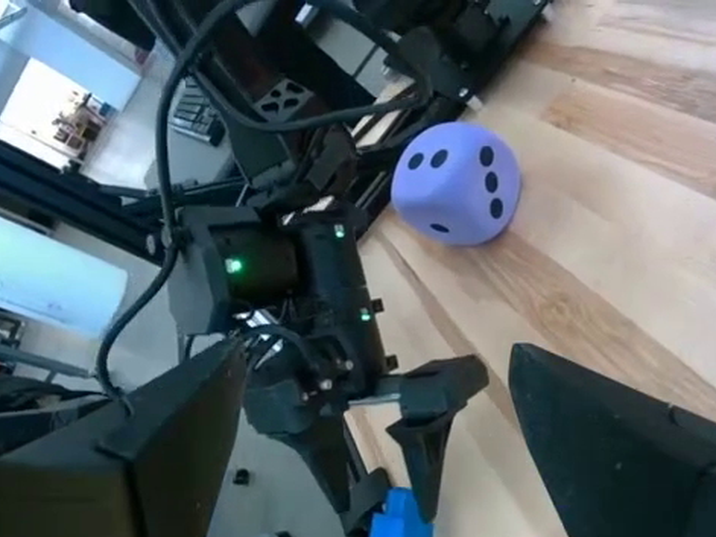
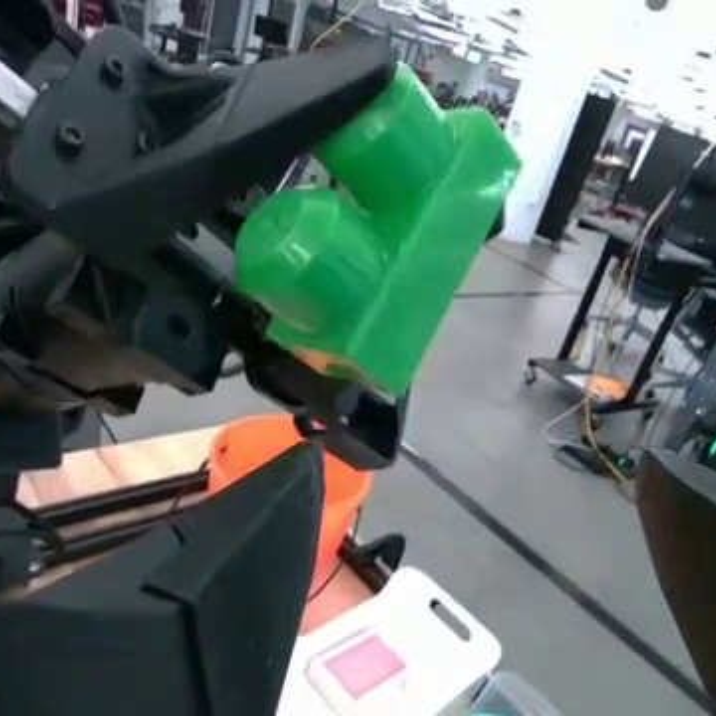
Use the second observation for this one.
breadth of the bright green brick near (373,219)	3.9 cm
